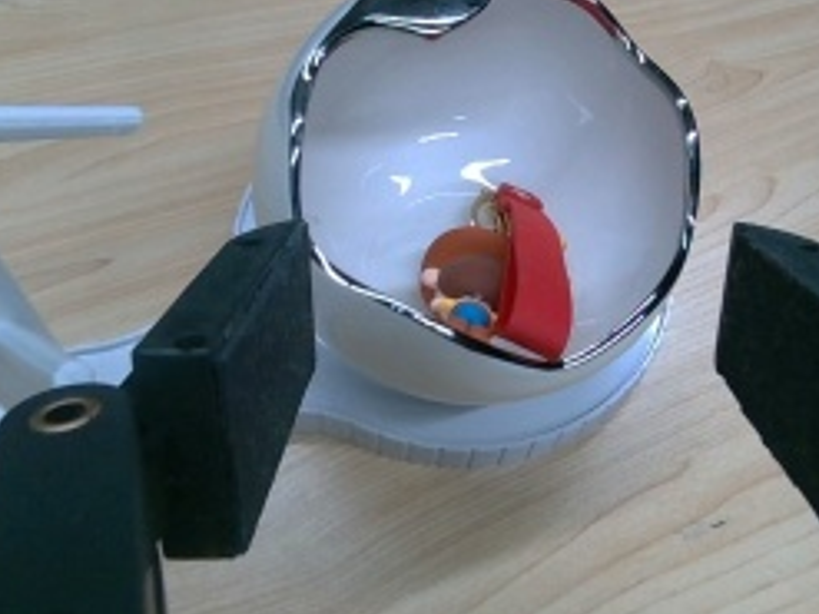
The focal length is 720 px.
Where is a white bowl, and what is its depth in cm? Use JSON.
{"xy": [469, 84], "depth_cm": 25.4}
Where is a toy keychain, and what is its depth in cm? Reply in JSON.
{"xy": [492, 277], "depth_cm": 21.4}
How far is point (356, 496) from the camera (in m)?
0.232
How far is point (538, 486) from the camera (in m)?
0.240
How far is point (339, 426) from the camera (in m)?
0.235
